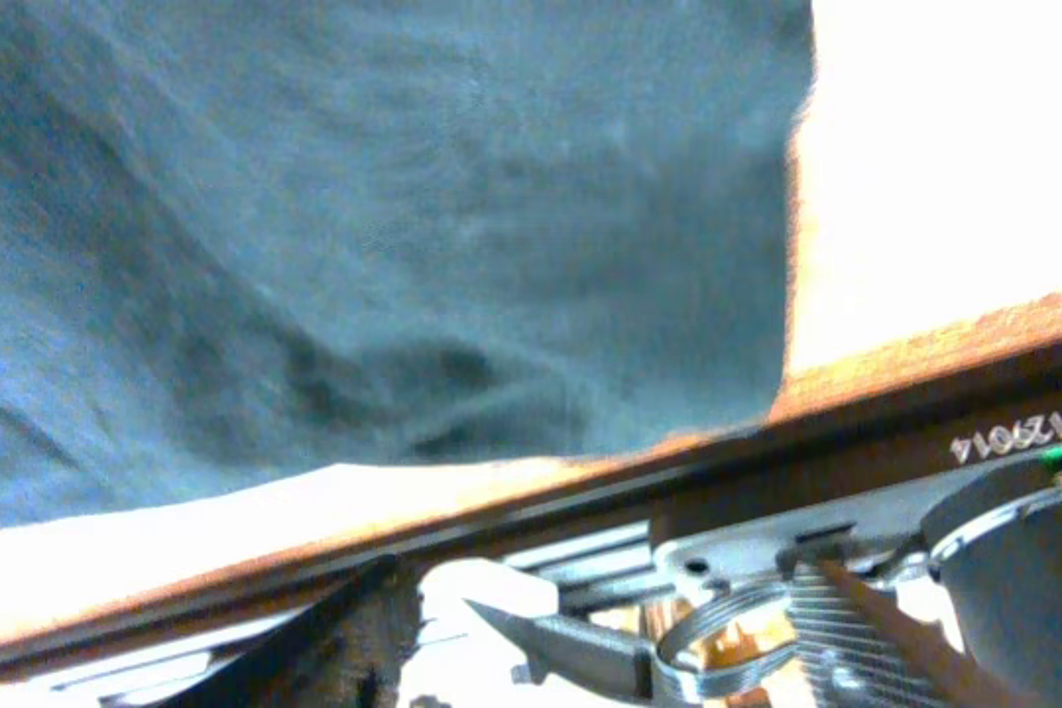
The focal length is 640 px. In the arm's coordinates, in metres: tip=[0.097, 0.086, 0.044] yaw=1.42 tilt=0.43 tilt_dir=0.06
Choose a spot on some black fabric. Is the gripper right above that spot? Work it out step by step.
Black fabric: at (384, 227)
Spot straight below the gripper: (583, 326)
Offset right in the picture ≈ -0.034 m
Offset up in the picture ≈ 0.023 m
Picture right, in the arm's axes = (cos(yaw), sin(yaw)) = (cos(1.42), sin(1.42)) = (0.150, 0.989)
Picture up, in the arm's axes = (-sin(yaw), cos(yaw)) = (-0.989, 0.150)
Move = offset right × picture right + offset up × picture up = -0.034 × (0.150, 0.989) + 0.023 × (-0.989, 0.150) = (-0.028, -0.030) m
New position = tip + move = (0.097, 0.086) + (-0.028, -0.030) = (0.069, 0.056) m
Distance to move = √((-0.028)² + (-0.030)²) = 0.041 m
Lined up (within 0.02 m)? 0.041 ≥ 0.02, so no
